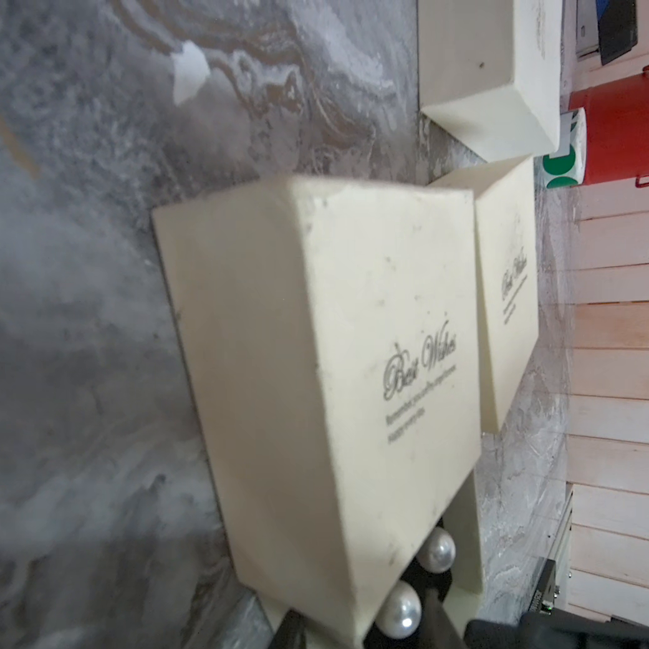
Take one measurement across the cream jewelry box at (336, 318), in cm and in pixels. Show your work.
True size ≈ 7.5 cm
Edges: (304, 176), (395, 580)
Size in the image = √((395 − 304)² + (580 − 176)²) = 414 px
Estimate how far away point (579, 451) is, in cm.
68.3
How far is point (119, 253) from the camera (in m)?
0.07
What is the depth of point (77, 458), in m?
0.07
